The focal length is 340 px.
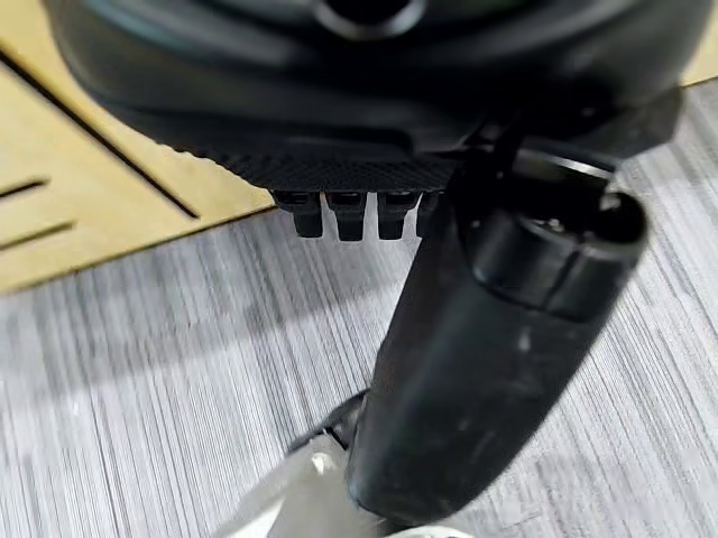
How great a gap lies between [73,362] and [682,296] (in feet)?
3.510

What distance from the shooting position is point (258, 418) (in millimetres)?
556

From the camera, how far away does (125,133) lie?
1.057 ft

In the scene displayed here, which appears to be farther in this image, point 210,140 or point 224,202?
point 224,202

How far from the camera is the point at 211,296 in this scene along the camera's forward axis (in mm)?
597

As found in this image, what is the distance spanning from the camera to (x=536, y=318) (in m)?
0.051

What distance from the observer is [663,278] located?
0.623m

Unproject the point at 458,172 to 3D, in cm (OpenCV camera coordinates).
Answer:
(1.5, -2.0, 6.1)

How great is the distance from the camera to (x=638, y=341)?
59.8 centimetres

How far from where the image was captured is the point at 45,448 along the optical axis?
0.537 meters

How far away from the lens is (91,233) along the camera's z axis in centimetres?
45.7

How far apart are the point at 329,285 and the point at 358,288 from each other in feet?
0.172

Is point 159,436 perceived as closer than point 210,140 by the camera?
No

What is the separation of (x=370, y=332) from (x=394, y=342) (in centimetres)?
52.8

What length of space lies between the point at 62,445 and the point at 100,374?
0.119m

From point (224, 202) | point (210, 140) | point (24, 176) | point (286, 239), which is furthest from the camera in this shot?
point (286, 239)

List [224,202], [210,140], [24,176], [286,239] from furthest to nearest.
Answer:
[286,239] > [224,202] > [24,176] > [210,140]

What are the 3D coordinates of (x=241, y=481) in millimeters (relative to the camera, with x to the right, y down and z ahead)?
(-208, 313, 536)

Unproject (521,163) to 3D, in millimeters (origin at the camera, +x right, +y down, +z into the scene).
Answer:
(23, -19, 53)

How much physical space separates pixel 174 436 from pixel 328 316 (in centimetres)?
30.8

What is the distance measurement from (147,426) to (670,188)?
1035 millimetres

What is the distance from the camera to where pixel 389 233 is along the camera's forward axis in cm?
15.4

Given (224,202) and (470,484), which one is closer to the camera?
(470,484)
